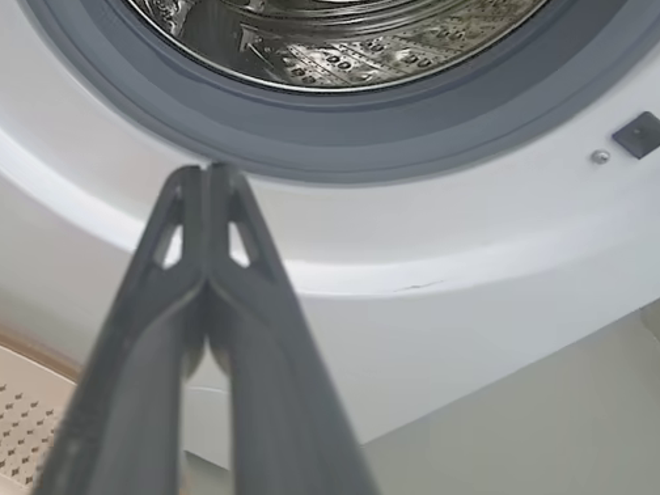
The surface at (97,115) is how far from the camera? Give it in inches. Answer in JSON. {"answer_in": 14.3}
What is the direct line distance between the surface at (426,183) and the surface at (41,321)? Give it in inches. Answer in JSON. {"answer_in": 11.8}
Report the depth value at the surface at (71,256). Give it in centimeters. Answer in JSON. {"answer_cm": 42.1}
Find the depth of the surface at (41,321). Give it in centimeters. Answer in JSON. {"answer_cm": 47.5}
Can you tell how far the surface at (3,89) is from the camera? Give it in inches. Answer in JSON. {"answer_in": 13.7}
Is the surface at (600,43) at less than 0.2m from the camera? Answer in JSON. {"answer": false}
